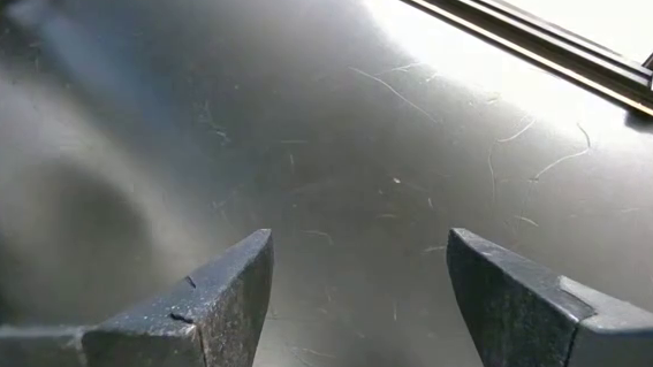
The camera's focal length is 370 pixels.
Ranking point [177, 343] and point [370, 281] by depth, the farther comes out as point [370, 281].
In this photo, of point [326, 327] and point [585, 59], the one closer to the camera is point [326, 327].
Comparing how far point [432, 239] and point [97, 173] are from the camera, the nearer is point [432, 239].
